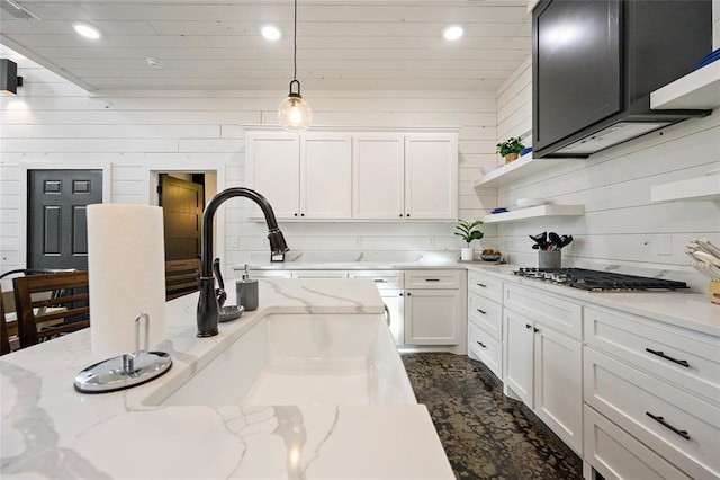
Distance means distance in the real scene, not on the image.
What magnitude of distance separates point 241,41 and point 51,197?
9.70ft

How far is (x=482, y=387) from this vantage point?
2.49 m

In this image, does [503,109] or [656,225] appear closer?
[656,225]

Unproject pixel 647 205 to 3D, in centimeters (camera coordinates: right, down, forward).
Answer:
(162, -19, 177)

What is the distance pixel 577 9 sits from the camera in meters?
1.74

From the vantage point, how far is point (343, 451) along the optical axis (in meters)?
0.38

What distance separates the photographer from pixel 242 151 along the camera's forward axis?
3.70 m

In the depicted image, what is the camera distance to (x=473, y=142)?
12.2ft

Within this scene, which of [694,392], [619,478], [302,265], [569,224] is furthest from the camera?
[302,265]

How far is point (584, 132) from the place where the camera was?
175cm

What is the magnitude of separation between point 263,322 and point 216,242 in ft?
9.87

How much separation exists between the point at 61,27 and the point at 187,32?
1025 mm

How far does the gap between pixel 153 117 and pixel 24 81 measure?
5.09 ft

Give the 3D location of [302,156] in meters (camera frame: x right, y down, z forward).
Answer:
(-0.62, -0.90, 3.38)

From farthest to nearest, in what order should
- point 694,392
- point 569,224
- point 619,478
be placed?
point 569,224 > point 619,478 > point 694,392

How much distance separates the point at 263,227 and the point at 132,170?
1699mm

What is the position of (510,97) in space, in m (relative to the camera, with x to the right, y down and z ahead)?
(1.62, -1.53, 3.38)

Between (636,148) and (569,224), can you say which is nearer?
(636,148)

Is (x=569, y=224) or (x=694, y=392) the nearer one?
(x=694, y=392)

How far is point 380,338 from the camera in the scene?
100 cm

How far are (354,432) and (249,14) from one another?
3049 millimetres

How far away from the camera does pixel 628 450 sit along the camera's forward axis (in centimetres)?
127

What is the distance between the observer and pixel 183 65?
10.6 ft
